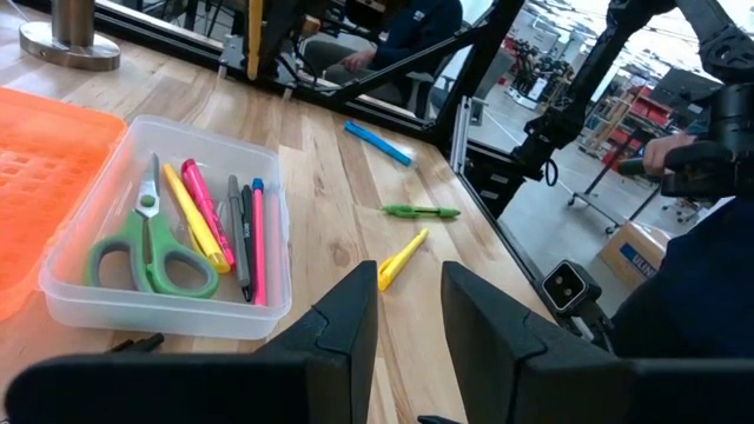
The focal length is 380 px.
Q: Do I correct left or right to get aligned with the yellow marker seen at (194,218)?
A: Pretty sure it's left.
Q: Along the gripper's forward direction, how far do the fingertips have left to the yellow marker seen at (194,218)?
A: About 7 in, forward only.
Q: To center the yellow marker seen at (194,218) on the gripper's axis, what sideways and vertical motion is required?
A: Move the gripper 6 in left and 2 in down.
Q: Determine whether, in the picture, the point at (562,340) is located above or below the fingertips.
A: In the picture, the point at (562,340) is below the fingertips.
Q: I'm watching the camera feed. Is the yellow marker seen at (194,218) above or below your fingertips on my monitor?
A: The yellow marker seen at (194,218) appears above the fingertips in the 2D image.
